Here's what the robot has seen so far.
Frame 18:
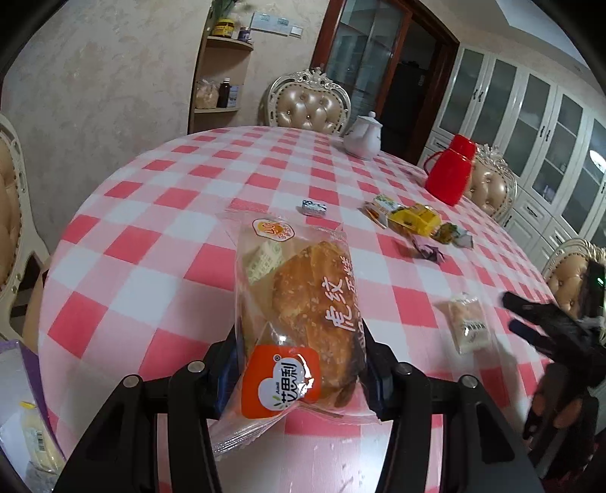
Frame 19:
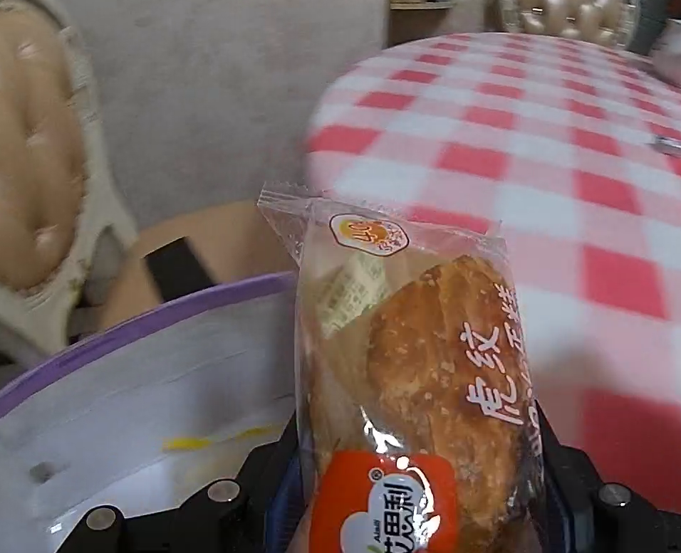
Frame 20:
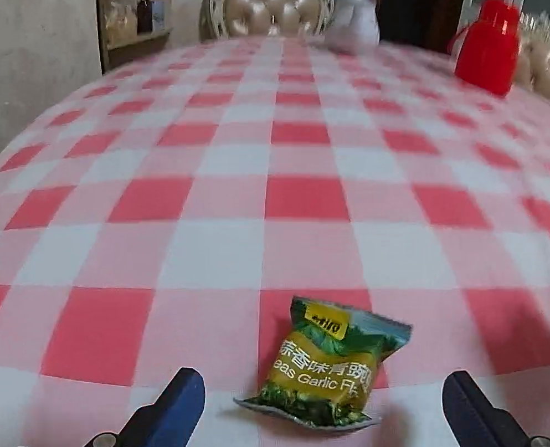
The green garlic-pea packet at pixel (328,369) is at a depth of 12 cm.
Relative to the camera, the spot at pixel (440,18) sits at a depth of 205 cm.
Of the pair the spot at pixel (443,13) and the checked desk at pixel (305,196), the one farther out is the spot at pixel (443,13).
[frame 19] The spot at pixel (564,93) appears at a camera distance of 50 cm.
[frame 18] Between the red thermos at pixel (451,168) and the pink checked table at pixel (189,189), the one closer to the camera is the pink checked table.
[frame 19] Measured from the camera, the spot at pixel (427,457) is 8 cm away.
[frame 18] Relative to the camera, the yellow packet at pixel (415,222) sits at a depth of 36 cm.
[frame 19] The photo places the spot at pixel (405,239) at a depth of 12 cm.
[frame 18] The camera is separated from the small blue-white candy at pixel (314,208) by 35 cm.
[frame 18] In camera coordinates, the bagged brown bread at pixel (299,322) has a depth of 10 cm.
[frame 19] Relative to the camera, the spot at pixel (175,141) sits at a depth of 109 cm.
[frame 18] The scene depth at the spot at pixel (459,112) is 159 cm.
